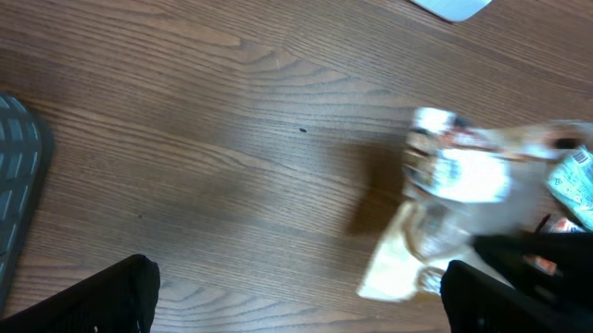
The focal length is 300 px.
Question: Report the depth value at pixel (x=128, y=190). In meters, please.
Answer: 0.325

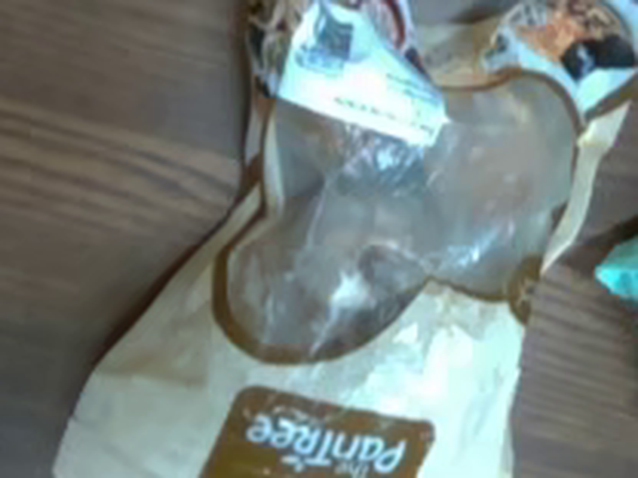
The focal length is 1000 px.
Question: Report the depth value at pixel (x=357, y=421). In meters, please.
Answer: 0.321

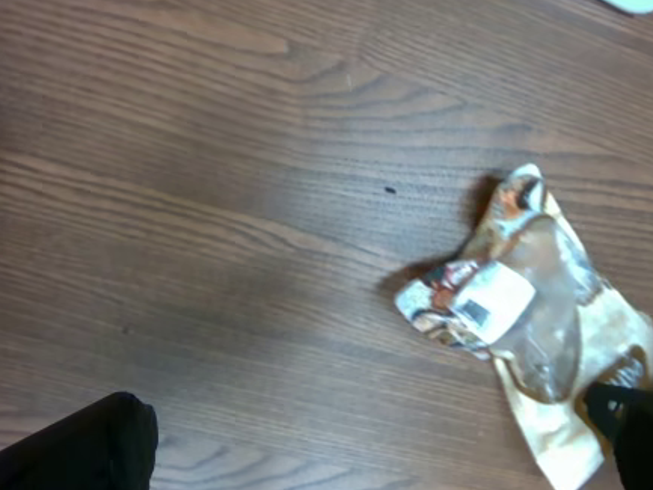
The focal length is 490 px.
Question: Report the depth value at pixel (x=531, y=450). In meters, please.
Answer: 0.368

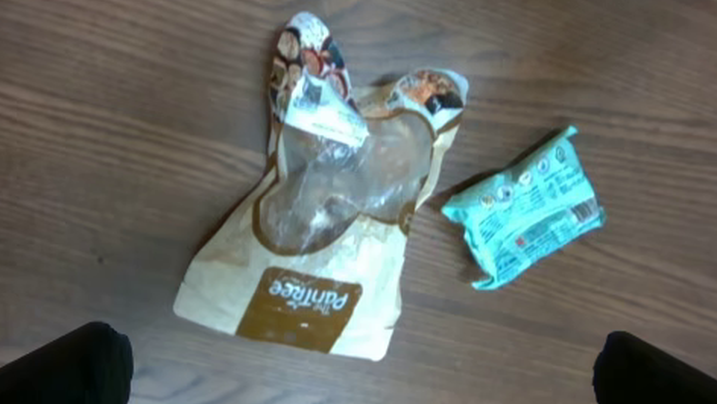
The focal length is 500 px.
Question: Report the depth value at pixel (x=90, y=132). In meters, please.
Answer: 0.320

